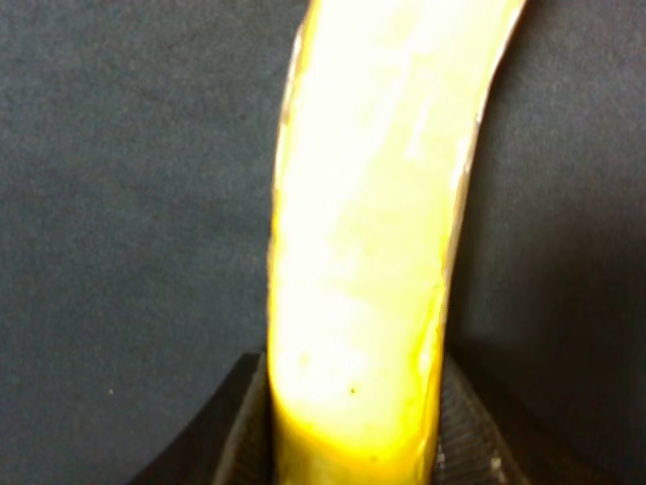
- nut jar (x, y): Not in view
